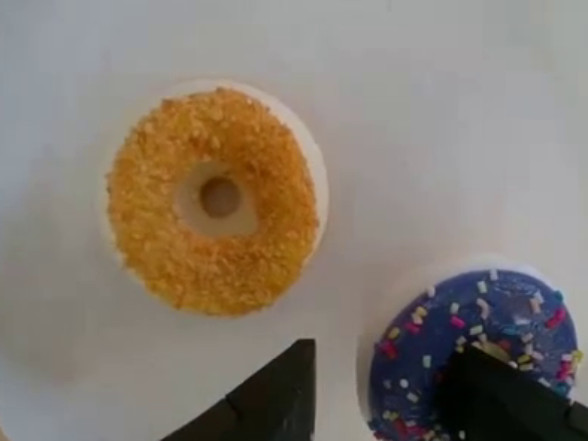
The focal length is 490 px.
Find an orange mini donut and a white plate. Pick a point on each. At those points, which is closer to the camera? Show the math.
Orange mini donut: at (217, 253), depth ≈ 9.5 cm
White plate: at (558, 136), depth ≈ 13.2 cm
Depths: 9.5 < 13.2
Answer: orange mini donut
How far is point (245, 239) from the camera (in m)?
0.10
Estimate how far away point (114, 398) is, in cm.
10.9
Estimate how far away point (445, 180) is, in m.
0.13
